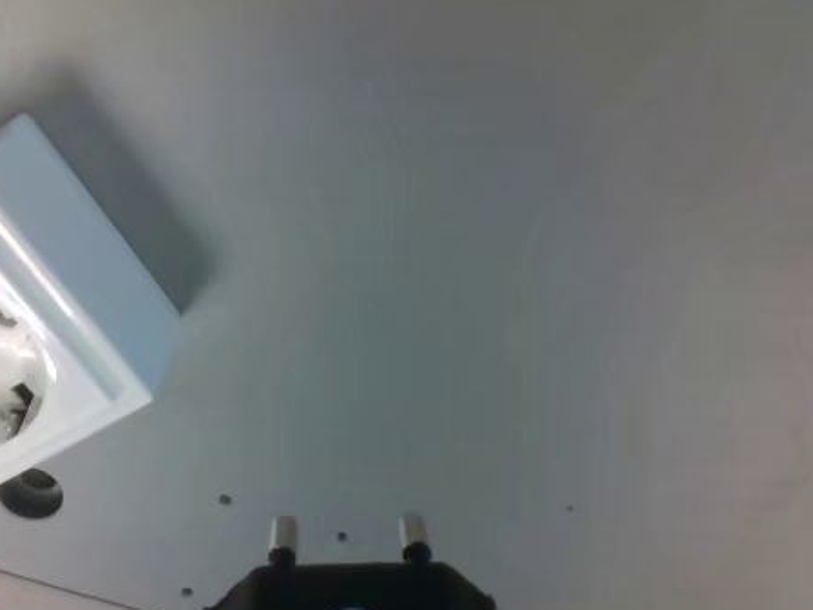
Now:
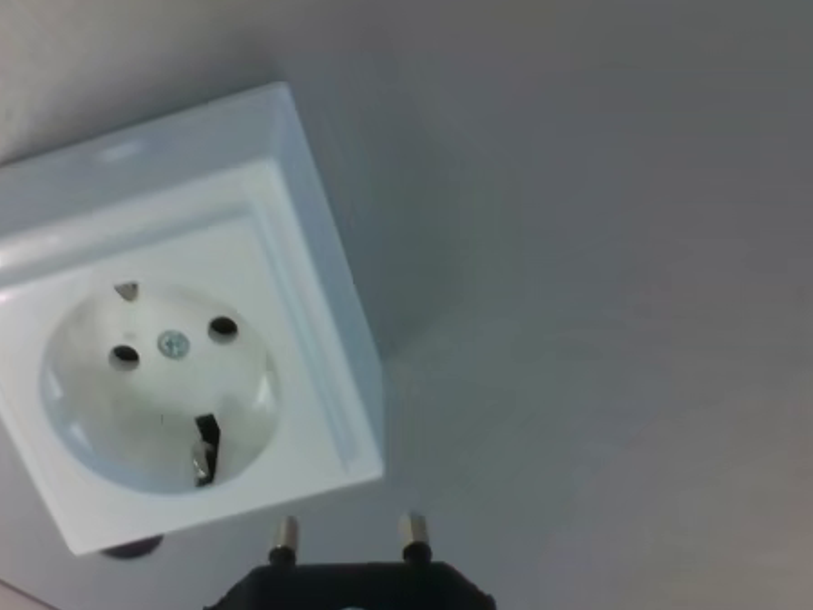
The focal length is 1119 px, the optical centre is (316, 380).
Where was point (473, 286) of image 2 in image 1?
[229, 237]
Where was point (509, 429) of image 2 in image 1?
[302, 347]
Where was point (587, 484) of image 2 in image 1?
[382, 378]
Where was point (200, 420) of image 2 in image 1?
[15, 390]
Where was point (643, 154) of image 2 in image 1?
[322, 100]
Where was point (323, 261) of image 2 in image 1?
[56, 245]
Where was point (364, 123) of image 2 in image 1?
[96, 129]
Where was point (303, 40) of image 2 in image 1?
[27, 76]
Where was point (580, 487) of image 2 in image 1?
[377, 382]
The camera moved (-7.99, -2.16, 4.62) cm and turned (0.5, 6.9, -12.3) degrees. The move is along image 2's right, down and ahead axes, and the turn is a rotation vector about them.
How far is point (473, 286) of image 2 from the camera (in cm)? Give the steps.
In image 1: (229, 237)
Lens distortion: small
With the camera's turn undone = (229, 237) rotated by (-0.5, -6.9, 12.3) degrees = (125, 215)
Disparity in x = 125 - 473 = -348 px
Pixels from centre = 125 - 316 = -191 px
Depth = (focal length · move right - pixels from centre · move ahead) / disparity = (1119 · (-7.99) - (-191) · 4.62) / (-348) = (-8940.81 - (-882.42)) / (-348) = -8058.39 / (-348) = 23.2 cm
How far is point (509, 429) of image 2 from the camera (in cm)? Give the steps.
In image 1: (302, 347)
Lens distortion: small
With the camera's turn undone = (302, 347) rotated by (-0.5, -6.9, 12.3) degrees = (174, 340)
Disparity in x = 174 - 509 = -335 px
Pixels from centre = 174 - 316 = -142 px
Depth = (focal length · move right - pixels from centre · move ahead) / disparity = (1119 · (-7.99) - (-142) · 4.62) / (-335) = (-8940.81 - (-656.04)) / (-335) = -8284.77 / (-335) = 24.7 cm
